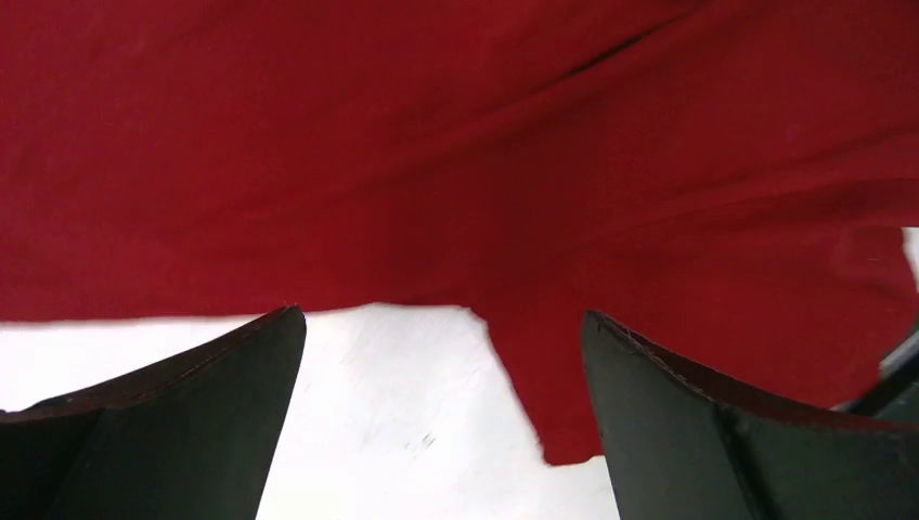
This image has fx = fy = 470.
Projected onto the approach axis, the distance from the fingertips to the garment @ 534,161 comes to 3 inches.
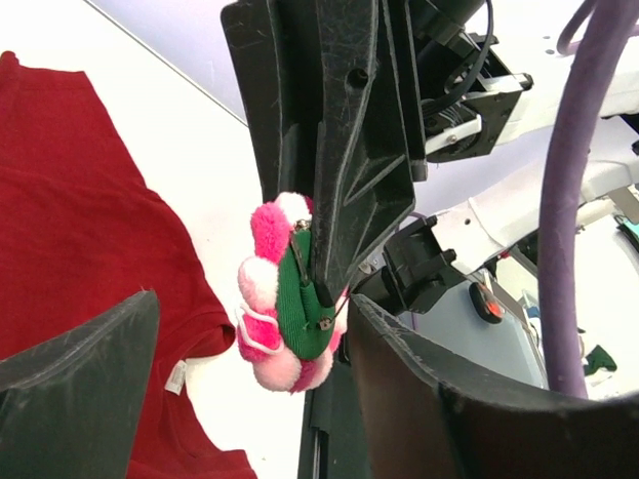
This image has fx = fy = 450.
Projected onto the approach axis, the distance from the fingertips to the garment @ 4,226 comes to 6 inches.
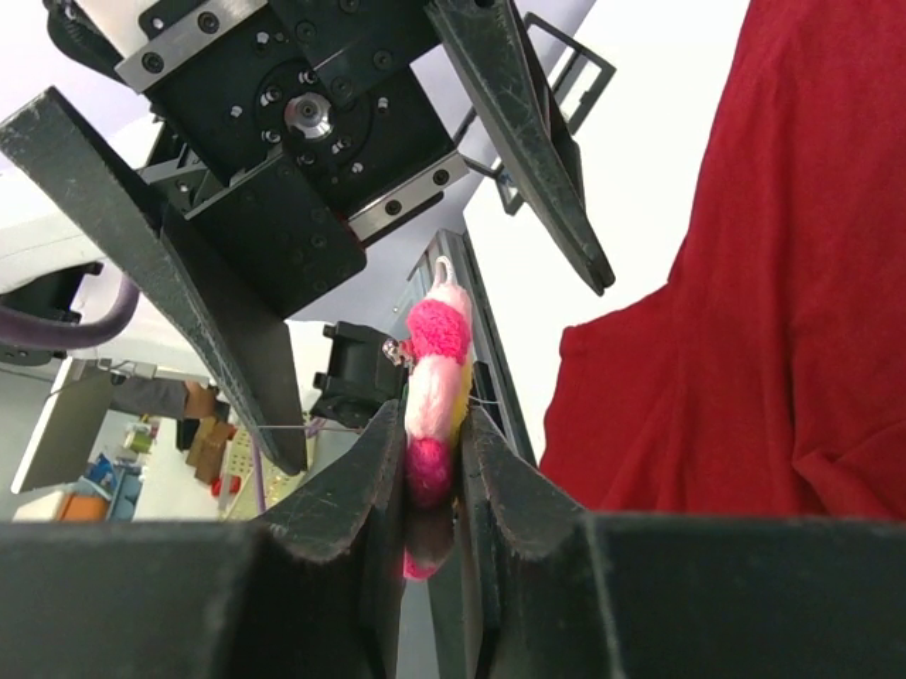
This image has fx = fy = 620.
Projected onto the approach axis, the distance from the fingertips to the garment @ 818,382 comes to 3 inches.
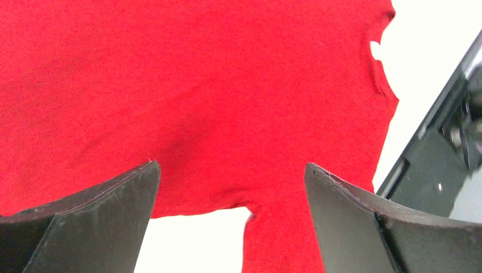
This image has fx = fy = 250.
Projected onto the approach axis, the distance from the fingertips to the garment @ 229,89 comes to 7 inches.
